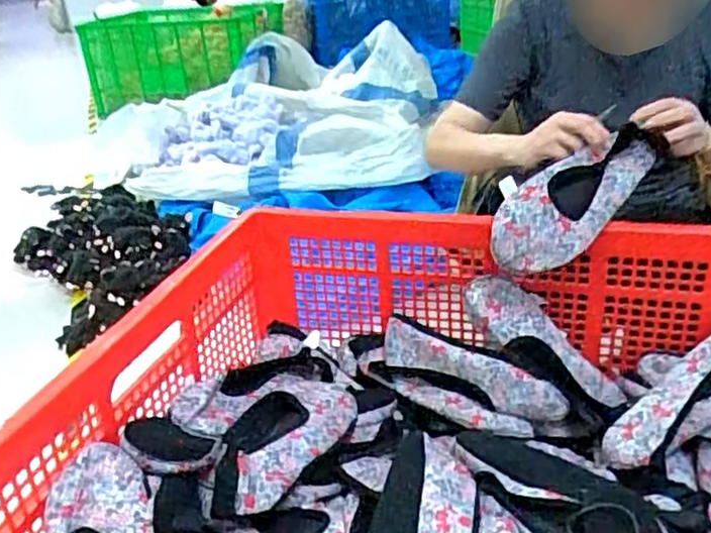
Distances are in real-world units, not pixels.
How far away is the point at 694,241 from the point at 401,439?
0.443 m

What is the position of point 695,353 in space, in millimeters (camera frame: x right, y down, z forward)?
(420, 108, 873)

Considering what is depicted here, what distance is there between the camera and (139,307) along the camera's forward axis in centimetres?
80.8

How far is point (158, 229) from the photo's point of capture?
2.061 m

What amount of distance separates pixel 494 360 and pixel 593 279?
0.171 m

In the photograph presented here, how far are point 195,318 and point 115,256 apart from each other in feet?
4.075

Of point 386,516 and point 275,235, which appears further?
point 275,235

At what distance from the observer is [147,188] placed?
2651 mm

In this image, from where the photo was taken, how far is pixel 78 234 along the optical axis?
2156 mm

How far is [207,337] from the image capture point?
0.922 meters

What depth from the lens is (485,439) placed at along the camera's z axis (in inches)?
35.30

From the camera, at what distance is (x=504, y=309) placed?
887 mm

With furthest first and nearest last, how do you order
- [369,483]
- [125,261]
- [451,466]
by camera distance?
[125,261]
[369,483]
[451,466]

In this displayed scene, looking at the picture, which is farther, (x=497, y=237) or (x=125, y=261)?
(x=125, y=261)

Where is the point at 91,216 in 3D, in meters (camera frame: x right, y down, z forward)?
(-0.830, -0.157, 2.192)

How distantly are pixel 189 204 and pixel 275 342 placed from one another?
1540 millimetres

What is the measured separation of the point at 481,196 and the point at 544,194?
0.617 metres

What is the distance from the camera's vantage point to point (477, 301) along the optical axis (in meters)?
0.914

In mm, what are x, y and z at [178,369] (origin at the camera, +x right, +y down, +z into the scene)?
(-217, 127, 857)

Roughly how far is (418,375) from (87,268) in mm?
1352

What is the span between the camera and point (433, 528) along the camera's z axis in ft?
2.081

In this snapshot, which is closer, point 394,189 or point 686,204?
point 686,204

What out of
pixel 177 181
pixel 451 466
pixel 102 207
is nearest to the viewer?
pixel 451 466
